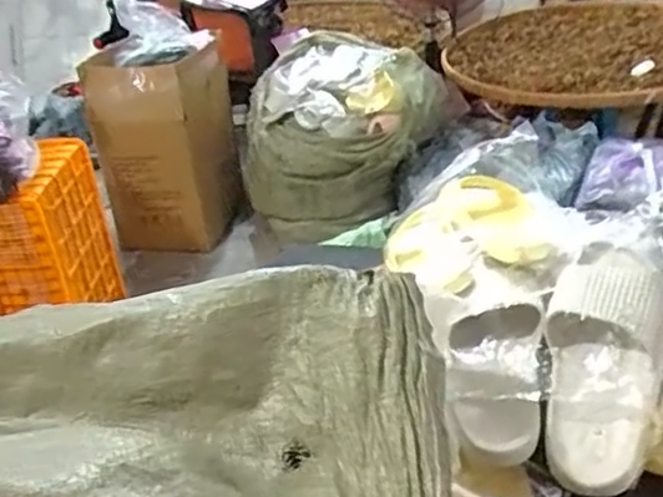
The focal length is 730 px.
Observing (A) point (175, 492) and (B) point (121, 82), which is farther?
(B) point (121, 82)

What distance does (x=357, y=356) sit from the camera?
0.604m

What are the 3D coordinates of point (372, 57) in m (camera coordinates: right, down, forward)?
(0.119, -0.565, 2.164)

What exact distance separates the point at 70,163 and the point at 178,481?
4.721 ft

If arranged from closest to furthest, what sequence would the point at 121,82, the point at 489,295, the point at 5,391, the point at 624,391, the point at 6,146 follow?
the point at 5,391, the point at 624,391, the point at 489,295, the point at 6,146, the point at 121,82

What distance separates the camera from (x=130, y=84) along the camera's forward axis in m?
2.150

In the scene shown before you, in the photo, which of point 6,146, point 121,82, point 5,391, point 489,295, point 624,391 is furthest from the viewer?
point 121,82

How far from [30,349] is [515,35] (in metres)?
2.497

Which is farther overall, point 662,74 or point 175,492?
point 662,74

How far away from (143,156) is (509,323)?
1.763 metres

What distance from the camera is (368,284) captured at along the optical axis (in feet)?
2.084

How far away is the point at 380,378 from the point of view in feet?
1.943

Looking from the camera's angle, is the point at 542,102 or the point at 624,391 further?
the point at 542,102

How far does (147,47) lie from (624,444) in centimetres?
184.5

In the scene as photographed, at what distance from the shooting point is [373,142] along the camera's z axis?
85.87 inches

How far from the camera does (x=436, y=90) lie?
2.166 meters

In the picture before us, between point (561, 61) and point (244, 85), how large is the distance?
3.537 feet

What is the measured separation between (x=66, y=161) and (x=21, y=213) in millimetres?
274

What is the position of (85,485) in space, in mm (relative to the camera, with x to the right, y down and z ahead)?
(-157, 151, 459)

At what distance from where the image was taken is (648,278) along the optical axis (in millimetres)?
759

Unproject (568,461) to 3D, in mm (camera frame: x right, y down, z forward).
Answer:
(222, 200, 697)

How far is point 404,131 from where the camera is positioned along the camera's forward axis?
2121mm

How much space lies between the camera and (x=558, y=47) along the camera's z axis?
8.565 feet
